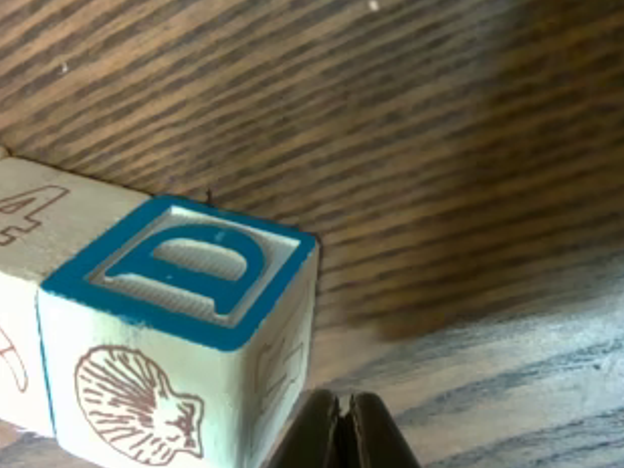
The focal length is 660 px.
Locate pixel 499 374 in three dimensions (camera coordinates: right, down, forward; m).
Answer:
(0.030, 0.022, 0.104)

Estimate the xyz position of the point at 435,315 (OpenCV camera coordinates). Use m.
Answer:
(0.020, 0.013, 0.104)

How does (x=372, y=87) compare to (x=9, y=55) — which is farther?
(x=9, y=55)

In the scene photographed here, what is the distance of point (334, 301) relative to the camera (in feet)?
0.359

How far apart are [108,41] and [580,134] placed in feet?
0.234

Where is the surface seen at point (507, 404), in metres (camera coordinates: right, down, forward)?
(0.032, 0.027, 0.106)

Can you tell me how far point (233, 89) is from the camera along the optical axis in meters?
0.098

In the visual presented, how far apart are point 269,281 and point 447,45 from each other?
4.1 cm

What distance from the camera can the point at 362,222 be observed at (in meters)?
0.100

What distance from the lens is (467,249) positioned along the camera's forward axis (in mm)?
96

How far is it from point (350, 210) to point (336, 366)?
0.031m

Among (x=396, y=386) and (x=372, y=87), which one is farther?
(x=396, y=386)

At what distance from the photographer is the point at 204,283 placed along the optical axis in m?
0.092

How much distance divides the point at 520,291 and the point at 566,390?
0.019 m

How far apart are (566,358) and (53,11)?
0.096 meters

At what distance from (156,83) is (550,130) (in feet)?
0.194

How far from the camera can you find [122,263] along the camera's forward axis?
0.095 meters

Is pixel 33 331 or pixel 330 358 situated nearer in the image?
pixel 33 331

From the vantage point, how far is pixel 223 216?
0.106 meters

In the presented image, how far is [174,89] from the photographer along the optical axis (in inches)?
3.99

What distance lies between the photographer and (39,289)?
3.50 inches
